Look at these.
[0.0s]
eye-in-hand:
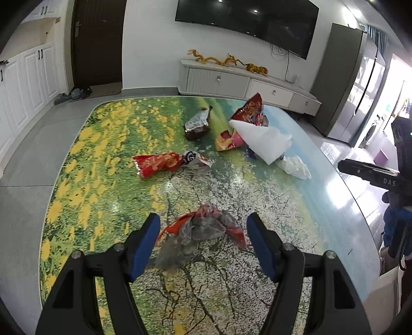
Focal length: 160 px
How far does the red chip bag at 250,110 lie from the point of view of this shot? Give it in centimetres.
29.3
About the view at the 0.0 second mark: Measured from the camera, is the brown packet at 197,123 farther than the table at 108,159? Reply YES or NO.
YES.
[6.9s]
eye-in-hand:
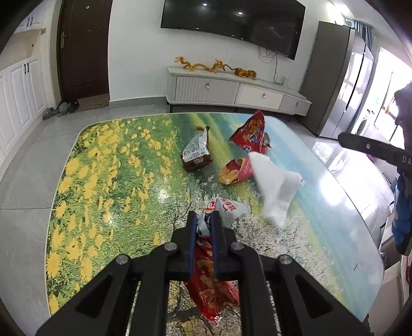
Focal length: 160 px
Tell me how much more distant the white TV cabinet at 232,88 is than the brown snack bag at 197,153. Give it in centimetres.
107.0
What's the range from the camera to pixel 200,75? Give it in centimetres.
113.1
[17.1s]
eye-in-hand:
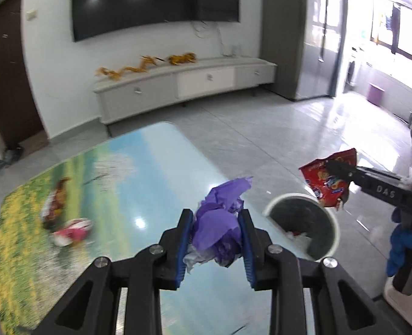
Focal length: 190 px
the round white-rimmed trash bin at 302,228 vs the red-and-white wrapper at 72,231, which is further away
round white-rimmed trash bin
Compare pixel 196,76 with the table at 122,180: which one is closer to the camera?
table at 122,180
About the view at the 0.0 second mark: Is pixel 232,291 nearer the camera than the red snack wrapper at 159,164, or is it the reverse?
pixel 232,291
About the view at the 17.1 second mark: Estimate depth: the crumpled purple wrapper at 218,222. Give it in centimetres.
9.6
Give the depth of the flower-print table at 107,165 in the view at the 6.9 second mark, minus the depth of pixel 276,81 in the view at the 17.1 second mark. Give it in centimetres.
-166.5
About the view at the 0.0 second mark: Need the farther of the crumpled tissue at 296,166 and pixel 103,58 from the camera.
pixel 103,58
